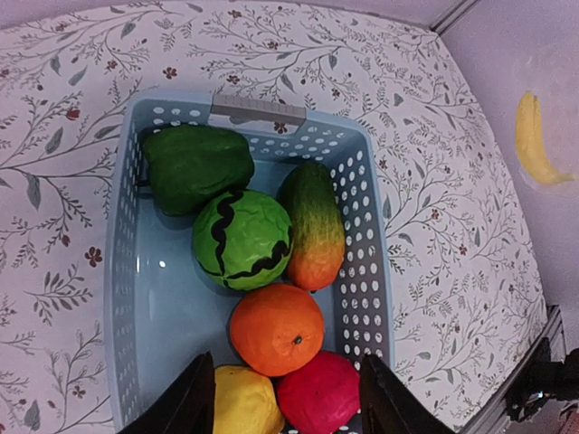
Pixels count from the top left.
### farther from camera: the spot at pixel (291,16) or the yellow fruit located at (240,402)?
The spot at pixel (291,16)

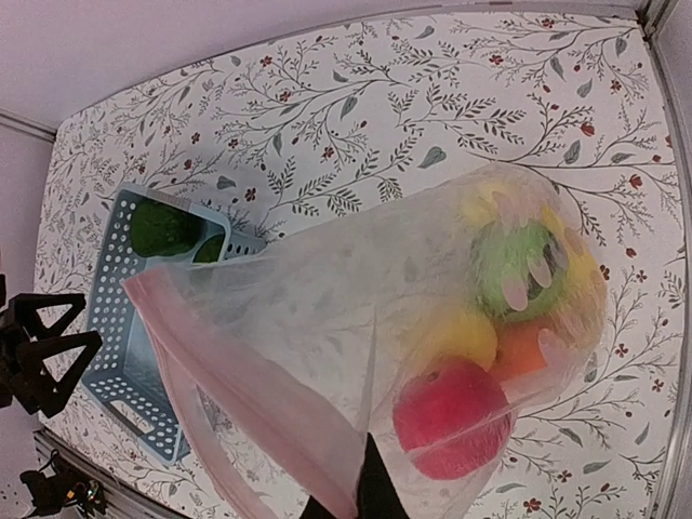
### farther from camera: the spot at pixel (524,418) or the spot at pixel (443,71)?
The spot at pixel (443,71)

